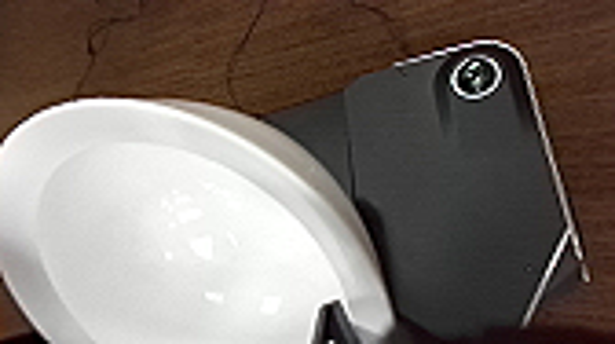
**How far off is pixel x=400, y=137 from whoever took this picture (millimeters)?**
444

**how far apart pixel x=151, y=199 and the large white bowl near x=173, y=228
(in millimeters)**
18

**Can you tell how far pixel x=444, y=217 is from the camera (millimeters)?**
402

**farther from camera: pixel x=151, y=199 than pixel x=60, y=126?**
Yes

